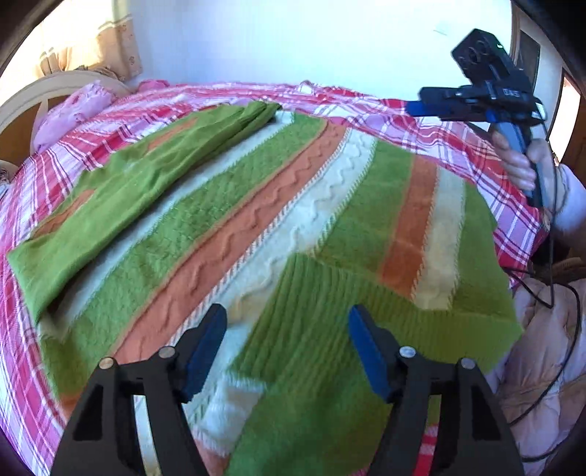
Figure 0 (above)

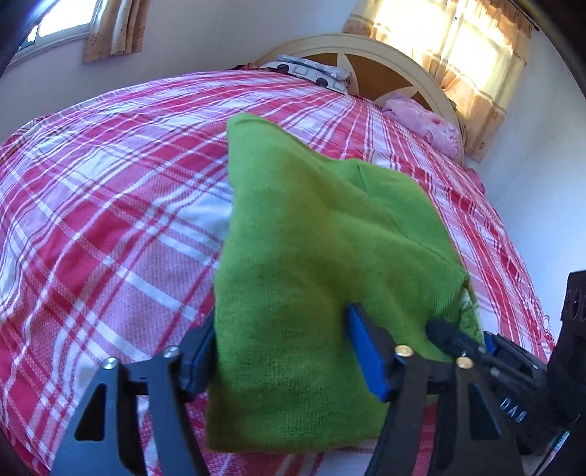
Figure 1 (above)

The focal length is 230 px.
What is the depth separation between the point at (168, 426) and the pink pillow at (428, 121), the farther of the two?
About 1.008 metres.

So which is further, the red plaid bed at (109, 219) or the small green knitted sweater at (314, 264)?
The red plaid bed is the farther one.

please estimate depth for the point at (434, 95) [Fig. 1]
1.122 metres, roughly.

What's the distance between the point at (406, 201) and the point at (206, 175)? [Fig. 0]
It's about 0.209 metres.

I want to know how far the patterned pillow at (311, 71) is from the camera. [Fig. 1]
1.131 metres.

